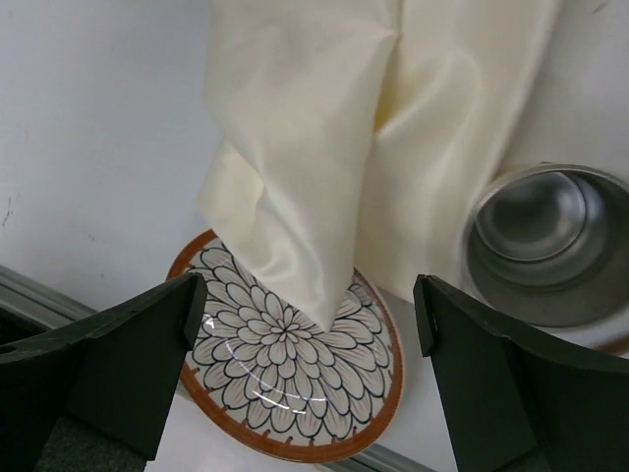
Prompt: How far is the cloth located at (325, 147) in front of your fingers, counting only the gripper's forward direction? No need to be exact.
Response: 11 centimeters

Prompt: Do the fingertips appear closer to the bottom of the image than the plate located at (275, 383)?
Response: No

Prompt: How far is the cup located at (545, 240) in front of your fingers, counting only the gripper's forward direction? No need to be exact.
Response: 7 centimeters

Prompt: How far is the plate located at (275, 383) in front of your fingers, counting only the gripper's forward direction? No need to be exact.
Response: 4 centimeters

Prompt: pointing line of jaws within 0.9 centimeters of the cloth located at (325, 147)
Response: No

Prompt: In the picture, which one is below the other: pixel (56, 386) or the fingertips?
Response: Pixel (56, 386)

